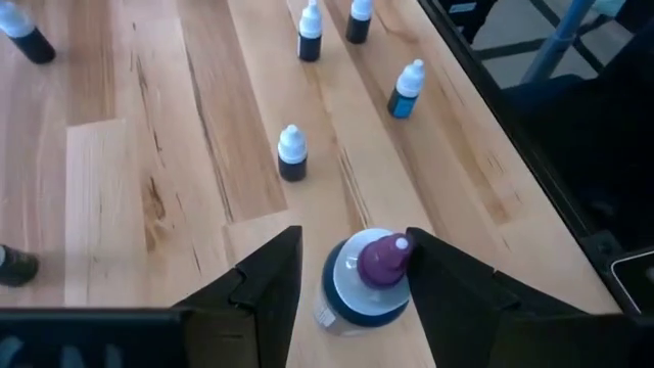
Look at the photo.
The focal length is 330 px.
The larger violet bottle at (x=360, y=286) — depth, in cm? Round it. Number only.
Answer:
11
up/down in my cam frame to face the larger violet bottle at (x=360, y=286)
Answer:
down
